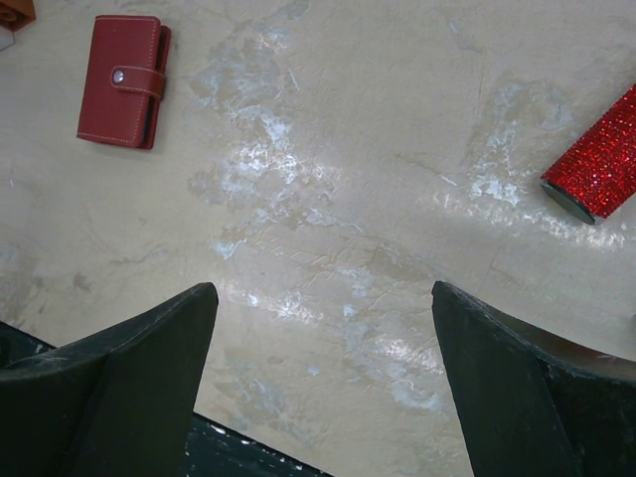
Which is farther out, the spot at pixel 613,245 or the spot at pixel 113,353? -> The spot at pixel 613,245
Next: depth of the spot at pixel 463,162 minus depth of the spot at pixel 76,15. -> -0.107 m
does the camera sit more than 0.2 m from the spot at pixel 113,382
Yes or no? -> No
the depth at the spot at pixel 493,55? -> 0.244 m
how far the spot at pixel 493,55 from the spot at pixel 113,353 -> 0.263 m
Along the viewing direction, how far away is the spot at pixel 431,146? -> 0.257 m
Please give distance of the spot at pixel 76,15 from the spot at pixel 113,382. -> 0.414 m
